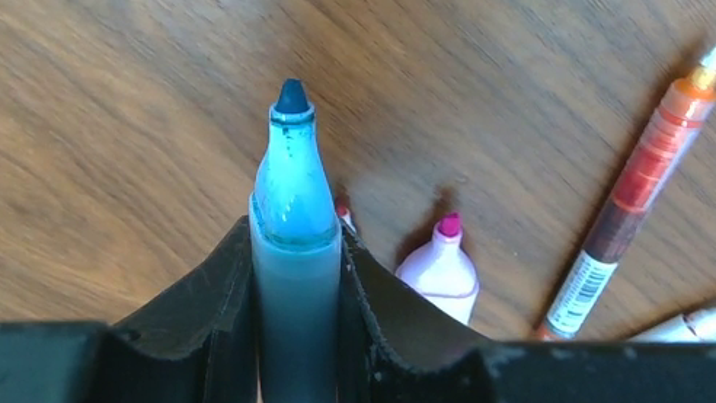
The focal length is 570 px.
[request] Determine whether the light-blue pen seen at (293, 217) is within 20 mm of the end-effector fingertips. True or false?
[reply] false
